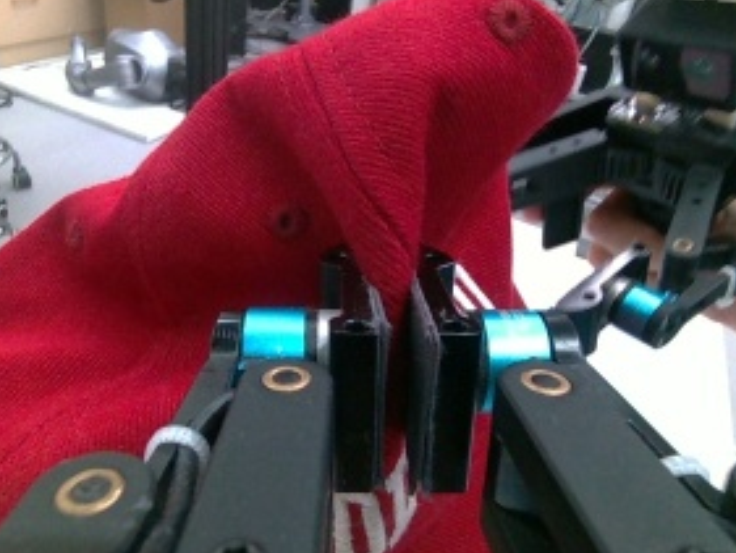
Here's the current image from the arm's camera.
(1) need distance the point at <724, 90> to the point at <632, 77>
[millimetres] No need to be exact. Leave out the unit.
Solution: 31
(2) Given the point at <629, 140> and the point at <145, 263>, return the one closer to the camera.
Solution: point at <145, 263>
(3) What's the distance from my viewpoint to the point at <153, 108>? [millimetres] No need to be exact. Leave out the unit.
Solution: 2352
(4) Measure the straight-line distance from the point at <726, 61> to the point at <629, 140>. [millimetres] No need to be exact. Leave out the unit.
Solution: 41
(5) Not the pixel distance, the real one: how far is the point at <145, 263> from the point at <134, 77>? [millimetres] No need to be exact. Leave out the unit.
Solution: 2537
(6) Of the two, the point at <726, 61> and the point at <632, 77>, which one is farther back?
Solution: point at <632, 77>
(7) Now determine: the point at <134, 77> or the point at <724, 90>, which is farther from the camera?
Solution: point at <134, 77>
